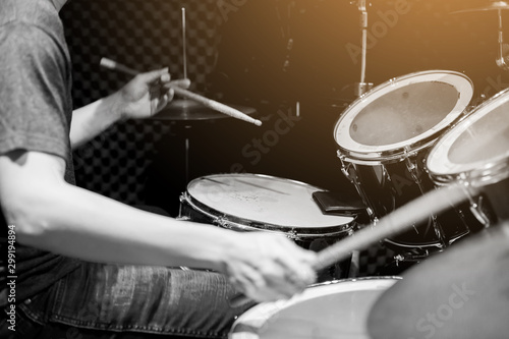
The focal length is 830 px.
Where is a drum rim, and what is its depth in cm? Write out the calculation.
Position in the image: (265, 226)
Opposite edges: (181, 198), (350, 230)
Apparent size = sqrt((350 - 181)^2 + (230 - 198)^2) = 172 px
True size: about 35.0 cm
Distance from the camera = focal length * true size / apparent size = 830 * 35.0 / 172 = 168.9 cm
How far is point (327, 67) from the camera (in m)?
2.438
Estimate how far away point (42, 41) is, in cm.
119.9
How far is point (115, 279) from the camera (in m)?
1.363
